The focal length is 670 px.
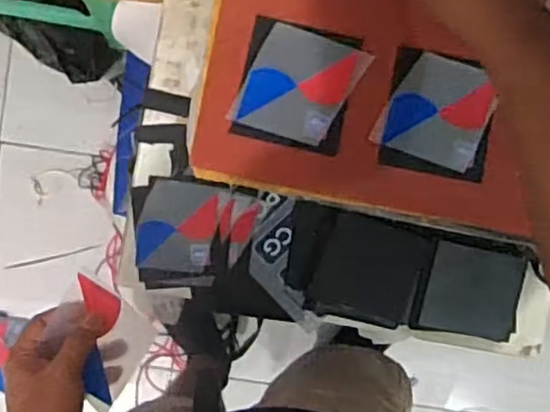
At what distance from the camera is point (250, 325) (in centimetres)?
131.4

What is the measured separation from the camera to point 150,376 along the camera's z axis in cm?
130.8

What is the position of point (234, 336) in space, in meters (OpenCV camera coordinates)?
(-0.082, 0.257, 1.301)

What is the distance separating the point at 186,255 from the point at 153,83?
0.183m

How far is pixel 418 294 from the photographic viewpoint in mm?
723

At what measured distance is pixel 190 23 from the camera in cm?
69.1

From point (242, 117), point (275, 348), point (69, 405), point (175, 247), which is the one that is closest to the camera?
point (69, 405)

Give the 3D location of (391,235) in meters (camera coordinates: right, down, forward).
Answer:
(0.118, 0.031, 0.716)

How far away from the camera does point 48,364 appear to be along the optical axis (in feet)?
1.627

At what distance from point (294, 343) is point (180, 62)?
72.9 cm

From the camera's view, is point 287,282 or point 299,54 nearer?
point 299,54

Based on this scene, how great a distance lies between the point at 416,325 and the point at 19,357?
0.412 meters

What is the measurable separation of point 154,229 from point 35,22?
0.694 meters

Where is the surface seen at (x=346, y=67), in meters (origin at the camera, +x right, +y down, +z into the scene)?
(0.057, -0.115, 0.573)

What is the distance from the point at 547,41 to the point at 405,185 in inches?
6.69

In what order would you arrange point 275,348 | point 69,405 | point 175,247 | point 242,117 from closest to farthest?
point 69,405, point 242,117, point 175,247, point 275,348

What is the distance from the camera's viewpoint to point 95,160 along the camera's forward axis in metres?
1.260

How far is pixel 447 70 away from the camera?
0.584 m

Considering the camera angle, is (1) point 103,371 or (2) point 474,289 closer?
(1) point 103,371

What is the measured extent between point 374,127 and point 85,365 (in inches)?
12.17

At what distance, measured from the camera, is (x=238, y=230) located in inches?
27.78

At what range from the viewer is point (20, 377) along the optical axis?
1.613ft
